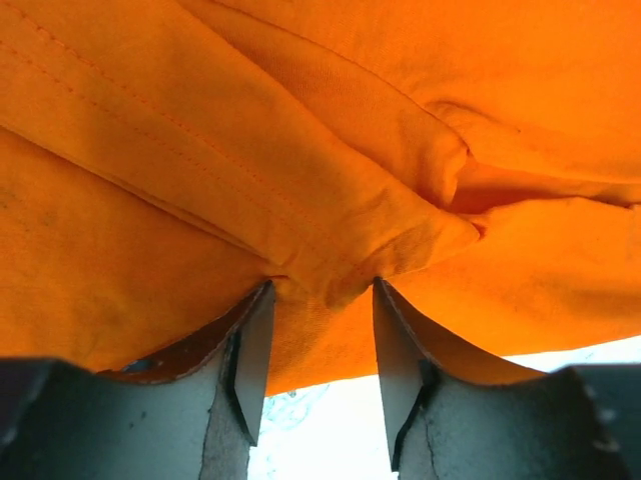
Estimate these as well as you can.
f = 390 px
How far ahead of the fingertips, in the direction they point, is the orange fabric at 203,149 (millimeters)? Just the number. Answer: 15
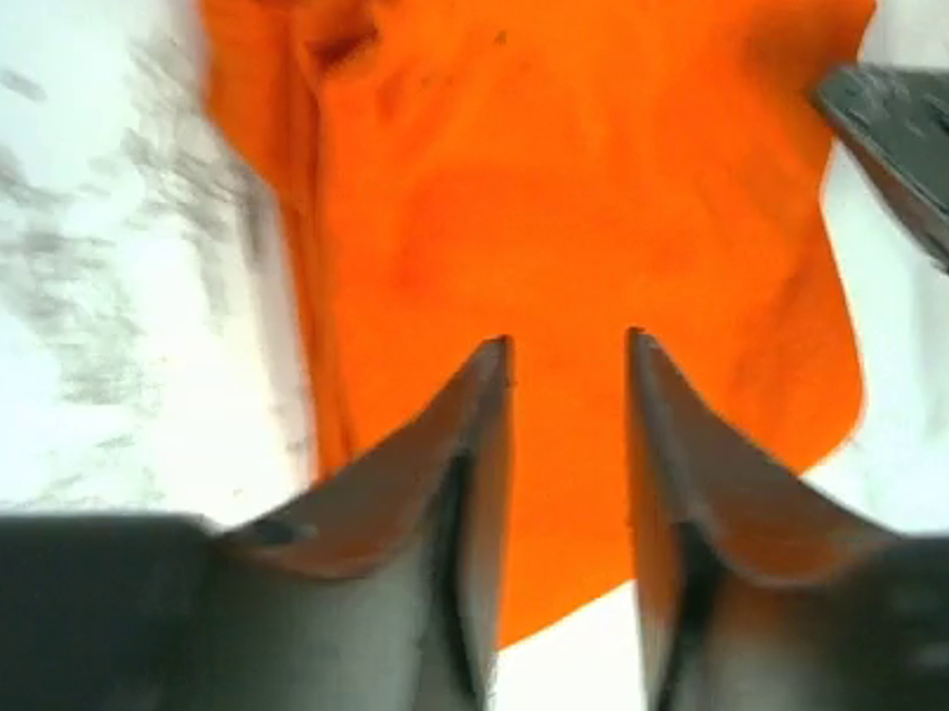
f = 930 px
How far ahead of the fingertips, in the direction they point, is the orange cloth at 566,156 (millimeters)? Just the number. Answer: 103
